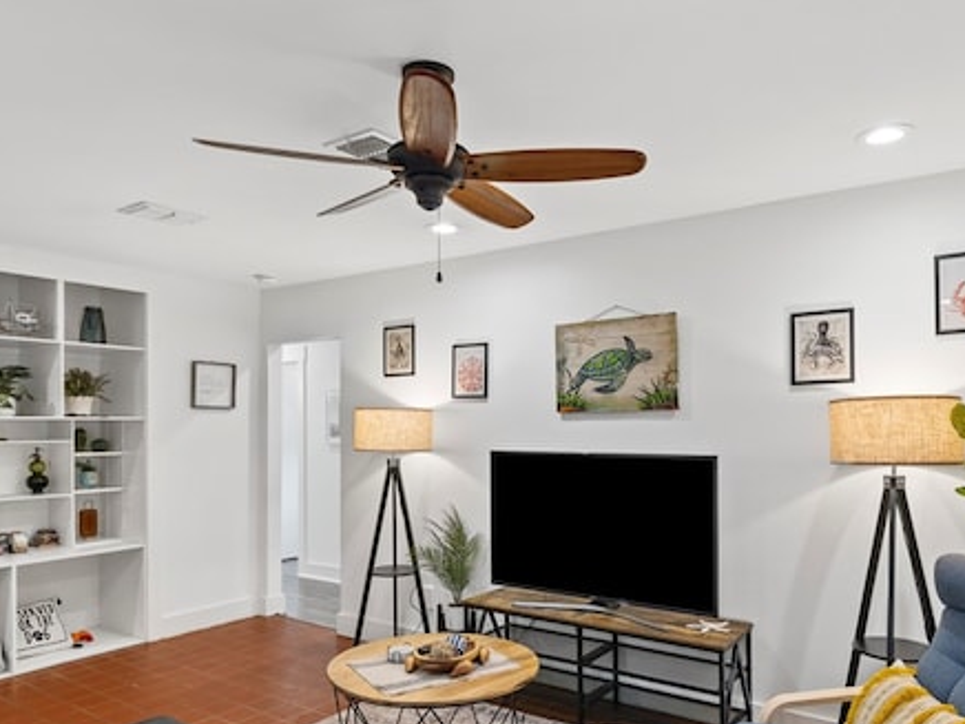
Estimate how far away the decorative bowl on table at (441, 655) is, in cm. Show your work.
Endpoints: (405, 656), (490, 656)
Actual size ~ 33.3 cm
Size in pixels = 490 - 405 = 85 px
Focal length ~ 740 px
Distance from the camera = focal length * actual size / size in pixels = 740 * 33.3 / 85 = 289.9 cm
